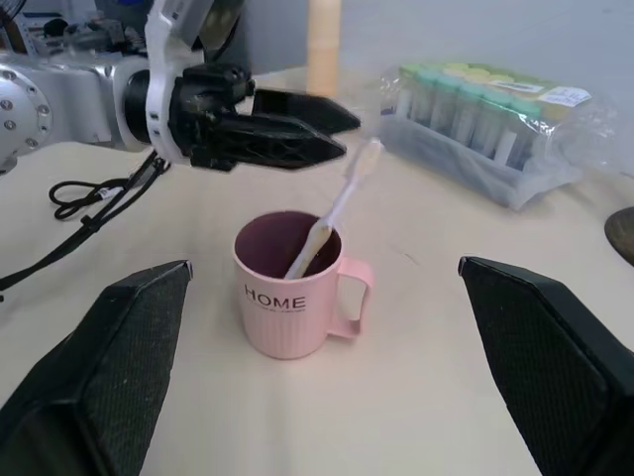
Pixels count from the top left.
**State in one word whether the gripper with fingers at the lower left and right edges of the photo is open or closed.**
Open

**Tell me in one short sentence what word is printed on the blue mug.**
The mug is pink, not blue, and the word on it is HOME.

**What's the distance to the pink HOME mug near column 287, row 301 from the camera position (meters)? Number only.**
0.255

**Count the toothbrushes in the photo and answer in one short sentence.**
There is one toothbrush.

